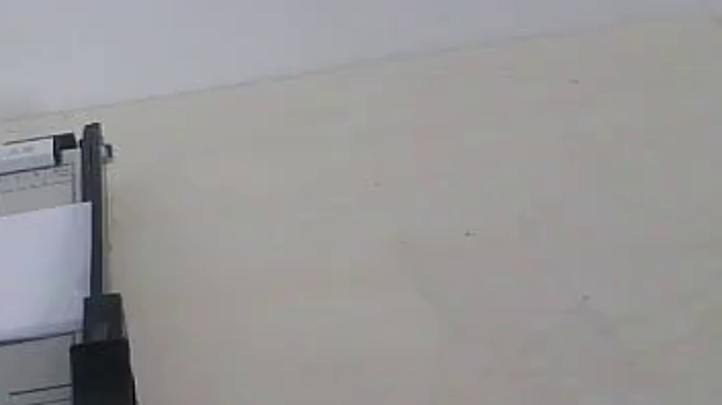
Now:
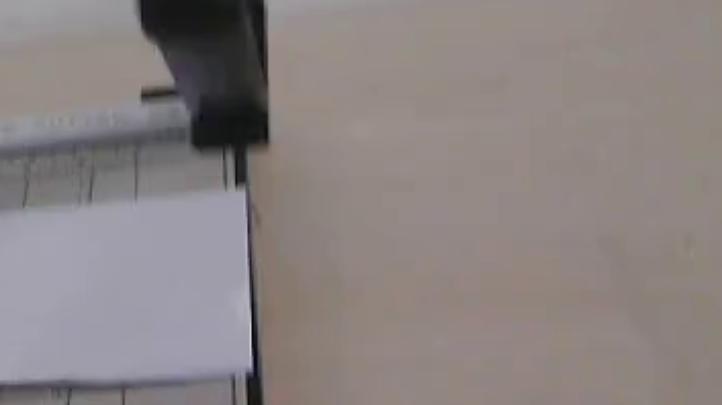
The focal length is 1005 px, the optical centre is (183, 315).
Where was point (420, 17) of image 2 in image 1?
[254, 97]
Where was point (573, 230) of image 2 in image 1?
[378, 233]
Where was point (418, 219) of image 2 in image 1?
[248, 235]
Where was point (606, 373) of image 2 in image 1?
[403, 329]
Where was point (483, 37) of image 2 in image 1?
[307, 108]
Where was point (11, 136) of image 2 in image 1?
out of view
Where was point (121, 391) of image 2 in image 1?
out of view
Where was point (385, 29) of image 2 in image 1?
[225, 106]
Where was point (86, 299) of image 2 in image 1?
out of view
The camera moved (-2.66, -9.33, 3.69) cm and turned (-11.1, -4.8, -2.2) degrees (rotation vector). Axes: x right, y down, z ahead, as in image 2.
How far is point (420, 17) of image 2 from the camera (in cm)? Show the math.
In image 1: (254, 97)
Lens distortion: small
Corrected for the turn = (254, 97) rotated by (11.1, 4.8, 2.2) degrees = (360, -117)
Parallax in y = -117 - 17 = -134 px
Pixels from centre = -117 - 315 = -432 px
Depth = (focal length * move down - pixels from centre * move ahead) / parallax = (1005 * (-9.33) - (-432) * 3.69) / (-134) = (-9376.65 - (-1594.08)) / (-134) = -7782.57 / (-134) = 58.1 cm
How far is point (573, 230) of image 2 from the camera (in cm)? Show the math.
In image 1: (378, 233)
Lens distortion: small
Corrected for the turn = (378, 233) rotated by (11.1, 4.8, 2.2) degrees = (483, 37)
Parallax in y = 37 - 230 = -193 px
Pixels from centre = 37 - 315 = -278 px
Depth = (focal length * move down - pixels from centre * move ahead) / parallax = (1005 * (-9.33) - (-278) * 3.69) / (-193) = (-9376.65 - (-1025.82)) / (-193) = -8350.83 / (-193) = 43.3 cm
